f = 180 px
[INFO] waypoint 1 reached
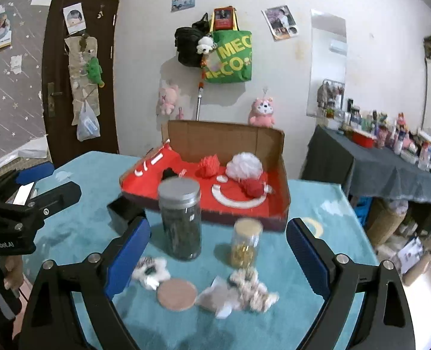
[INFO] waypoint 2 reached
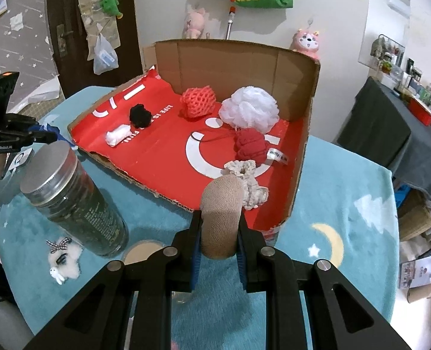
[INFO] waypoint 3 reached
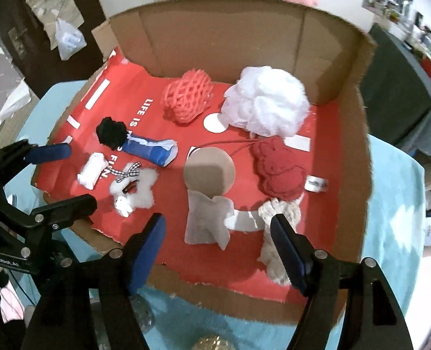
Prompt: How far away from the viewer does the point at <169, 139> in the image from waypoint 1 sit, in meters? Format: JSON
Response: {"estimate_m": 0.577}

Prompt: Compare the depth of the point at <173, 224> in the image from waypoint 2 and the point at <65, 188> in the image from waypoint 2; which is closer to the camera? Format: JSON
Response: {"estimate": "point at <65, 188> in the image from waypoint 2"}

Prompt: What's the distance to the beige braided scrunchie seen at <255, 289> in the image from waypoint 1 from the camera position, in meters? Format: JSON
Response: {"estimate_m": 0.211}

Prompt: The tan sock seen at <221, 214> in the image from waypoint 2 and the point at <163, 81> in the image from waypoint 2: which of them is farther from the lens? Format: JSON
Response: {"estimate": "point at <163, 81> in the image from waypoint 2"}

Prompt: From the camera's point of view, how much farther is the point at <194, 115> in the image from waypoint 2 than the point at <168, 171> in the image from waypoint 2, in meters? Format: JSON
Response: {"estimate_m": 0.062}

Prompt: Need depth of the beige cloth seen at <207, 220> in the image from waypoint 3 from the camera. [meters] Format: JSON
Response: {"estimate_m": 0.163}

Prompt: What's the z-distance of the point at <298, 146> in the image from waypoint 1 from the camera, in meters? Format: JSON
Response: {"estimate_m": 1.333}

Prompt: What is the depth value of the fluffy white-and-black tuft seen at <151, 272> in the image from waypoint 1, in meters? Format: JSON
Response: {"estimate_m": 0.233}

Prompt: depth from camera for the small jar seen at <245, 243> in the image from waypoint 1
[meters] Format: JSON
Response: {"estimate_m": 0.231}

